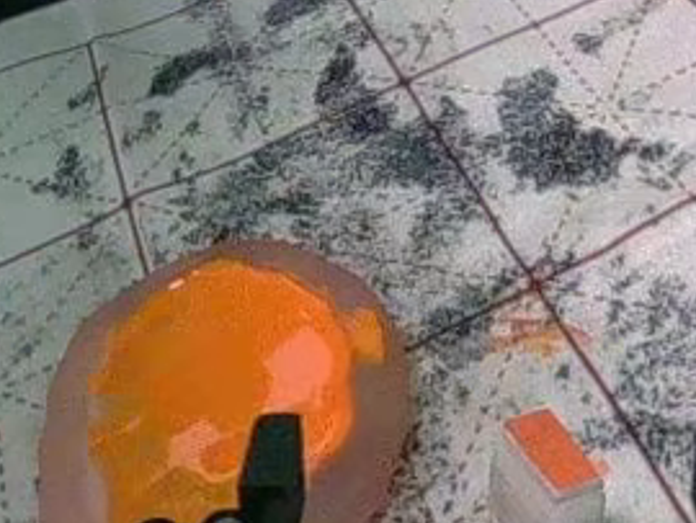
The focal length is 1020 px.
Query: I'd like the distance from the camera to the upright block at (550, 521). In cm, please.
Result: Roughly 15.5 centimetres
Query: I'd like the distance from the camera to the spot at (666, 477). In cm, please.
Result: Roughly 22.6 centimetres
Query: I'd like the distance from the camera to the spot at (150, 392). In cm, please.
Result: Roughly 26.9 centimetres
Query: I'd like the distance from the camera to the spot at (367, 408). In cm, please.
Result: Roughly 24.4 centimetres
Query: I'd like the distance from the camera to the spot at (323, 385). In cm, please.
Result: Roughly 25.0 centimetres
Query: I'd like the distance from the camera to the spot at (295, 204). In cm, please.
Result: Roughly 31.6 centimetres
